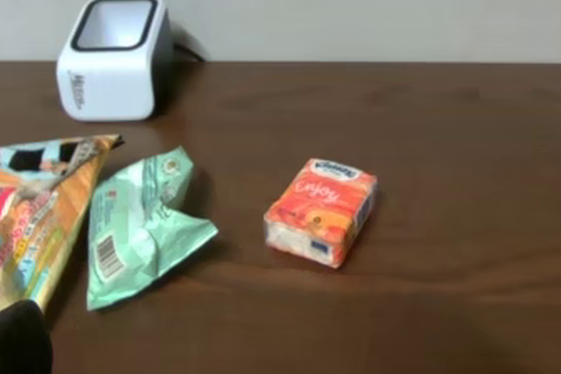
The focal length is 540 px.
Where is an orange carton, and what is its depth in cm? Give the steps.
Pixel: (313, 221)
Edge pixels: (283, 195), (361, 226)
Span in pixels = sqrt((361 - 283)^2 + (226 - 195)^2) = 84 px
Physical span: about 5.3 cm
Depth = focal length * physical span / span in pixels = 540 * 5.3 / 84 = 34.1 cm
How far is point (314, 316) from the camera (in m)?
0.305
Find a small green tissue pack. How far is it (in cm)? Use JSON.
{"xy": [146, 234], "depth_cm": 31.0}
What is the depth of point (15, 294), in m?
0.291
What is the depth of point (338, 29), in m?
0.595
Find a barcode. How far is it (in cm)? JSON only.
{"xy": [109, 264], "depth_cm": 31.0}
